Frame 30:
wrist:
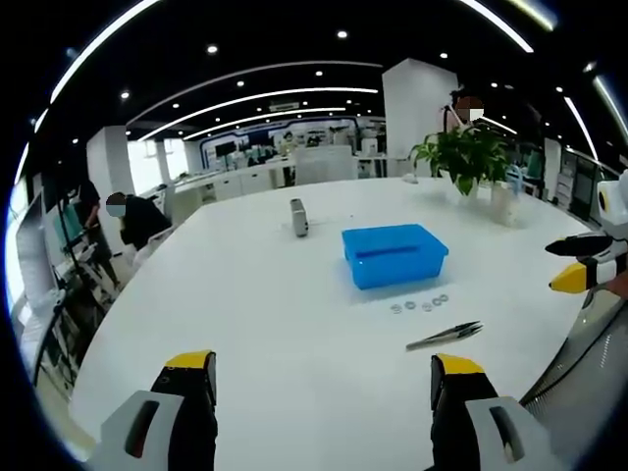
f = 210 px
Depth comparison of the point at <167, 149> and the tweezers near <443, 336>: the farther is the point at <167, 149>.
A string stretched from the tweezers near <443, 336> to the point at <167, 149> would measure 6.5 m.
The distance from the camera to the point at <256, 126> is 4.5 m.
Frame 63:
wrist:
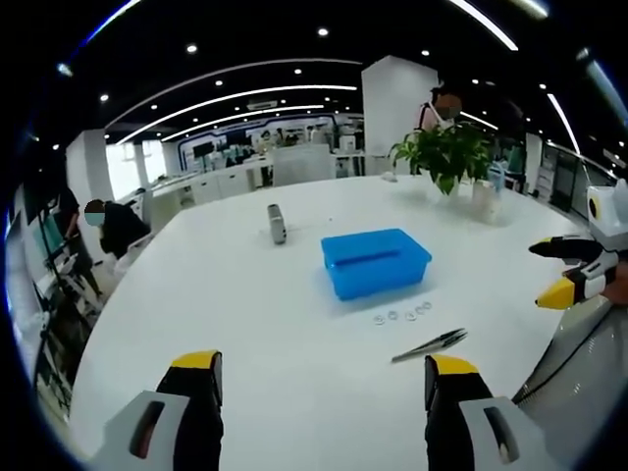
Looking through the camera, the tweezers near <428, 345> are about 0.2 m away.
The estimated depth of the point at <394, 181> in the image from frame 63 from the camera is 1.0 m.
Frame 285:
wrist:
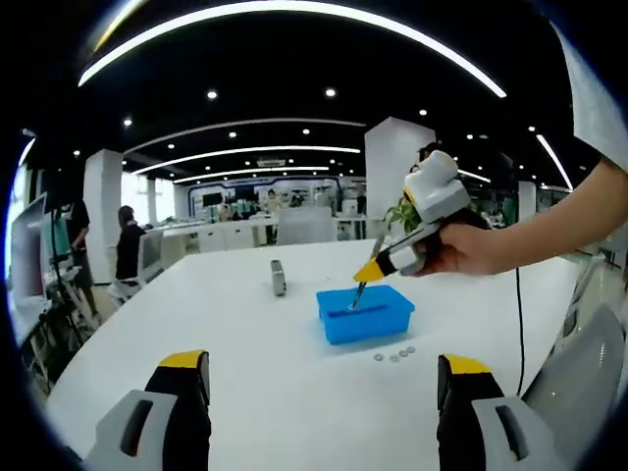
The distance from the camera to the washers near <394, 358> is 0.3 m.
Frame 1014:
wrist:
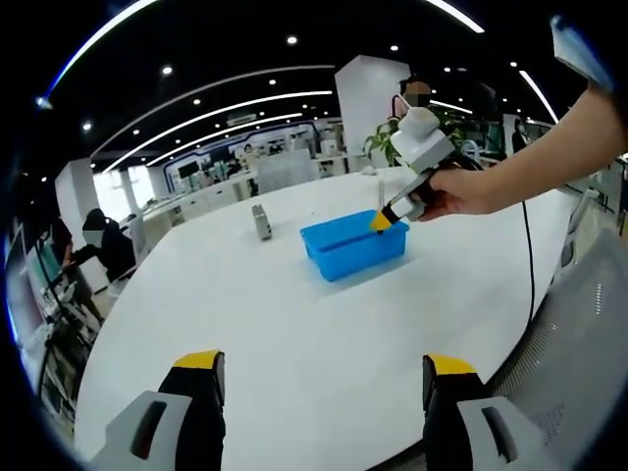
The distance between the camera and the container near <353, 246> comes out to 0.3 m.
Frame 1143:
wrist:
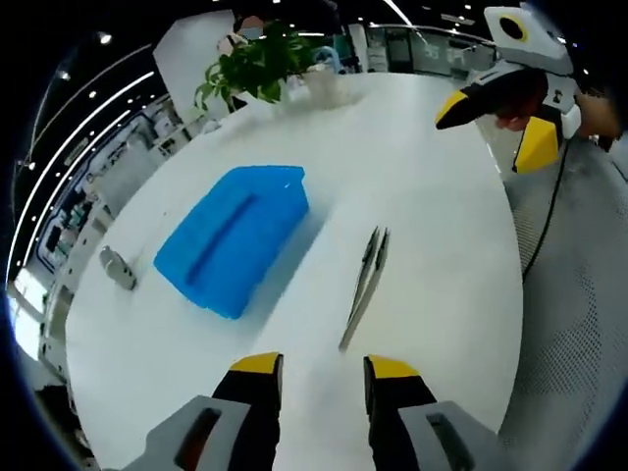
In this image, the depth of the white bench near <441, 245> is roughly 0.2 m.
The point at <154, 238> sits 0.3 m from the camera.
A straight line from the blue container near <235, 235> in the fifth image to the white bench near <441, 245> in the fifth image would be 0.2 m long.
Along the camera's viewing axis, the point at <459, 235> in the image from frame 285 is 0.2 m out.
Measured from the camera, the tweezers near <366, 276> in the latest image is 0.2 m away.
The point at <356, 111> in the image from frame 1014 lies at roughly 2.7 m from the camera.
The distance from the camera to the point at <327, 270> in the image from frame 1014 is 0.3 m.
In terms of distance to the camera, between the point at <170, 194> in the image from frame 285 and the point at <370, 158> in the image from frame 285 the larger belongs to the point at <170, 194> in the image from frame 285.
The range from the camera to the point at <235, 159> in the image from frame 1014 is 4.4 m.
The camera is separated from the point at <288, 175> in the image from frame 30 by 3.3 m.
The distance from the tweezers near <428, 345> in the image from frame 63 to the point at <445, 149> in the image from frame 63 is 0.6 m.
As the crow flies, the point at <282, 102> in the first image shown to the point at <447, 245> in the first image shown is 5.5 m.
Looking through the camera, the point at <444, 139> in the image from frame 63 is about 0.5 m away.
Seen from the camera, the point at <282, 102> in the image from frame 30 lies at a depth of 4.1 m.
